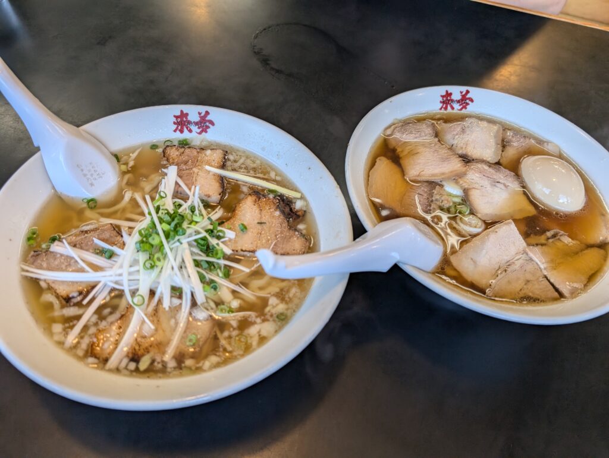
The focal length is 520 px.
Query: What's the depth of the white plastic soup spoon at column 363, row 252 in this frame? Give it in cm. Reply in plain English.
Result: In this image, the depth of the white plastic soup spoon at column 363, row 252 is roughly 33.6 centimetres.
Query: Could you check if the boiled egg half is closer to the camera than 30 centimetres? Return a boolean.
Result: False
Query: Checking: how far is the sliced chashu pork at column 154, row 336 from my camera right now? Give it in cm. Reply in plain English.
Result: The z-distance from the camera to the sliced chashu pork at column 154, row 336 is 34.8 centimetres.
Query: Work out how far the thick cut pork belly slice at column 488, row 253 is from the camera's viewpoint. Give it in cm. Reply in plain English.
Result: Relative to the camera, the thick cut pork belly slice at column 488, row 253 sits at a depth of 38.1 centimetres.
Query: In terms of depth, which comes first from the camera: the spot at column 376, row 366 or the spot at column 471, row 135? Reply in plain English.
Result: Checking the spot at column 376, row 366 against the spot at column 471, row 135, the one with less depth is the spot at column 376, row 366.
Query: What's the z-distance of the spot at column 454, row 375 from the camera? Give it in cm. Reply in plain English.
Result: The distance between the camera and the spot at column 454, row 375 comes out to 36.4 centimetres.
